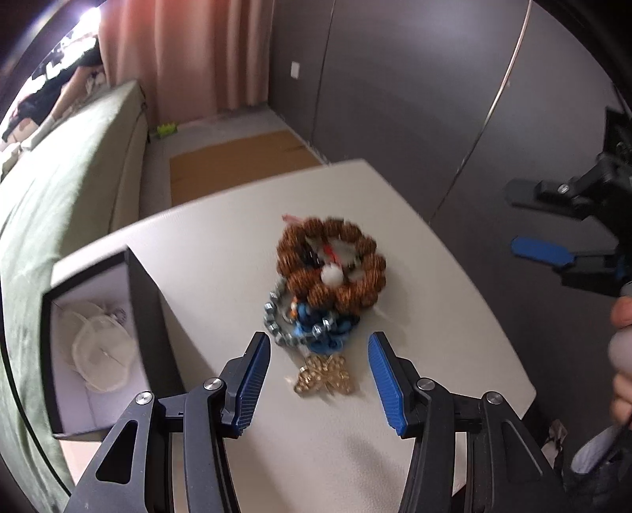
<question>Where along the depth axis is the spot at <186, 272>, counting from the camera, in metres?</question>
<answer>~0.19 m</answer>
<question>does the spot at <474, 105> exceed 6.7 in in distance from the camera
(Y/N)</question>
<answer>Y</answer>
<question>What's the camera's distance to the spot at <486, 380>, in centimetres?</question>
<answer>~16 cm</answer>
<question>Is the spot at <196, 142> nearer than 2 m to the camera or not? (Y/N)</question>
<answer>Y</answer>
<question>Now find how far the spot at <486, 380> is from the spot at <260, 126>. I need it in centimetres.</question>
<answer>~146 cm</answer>
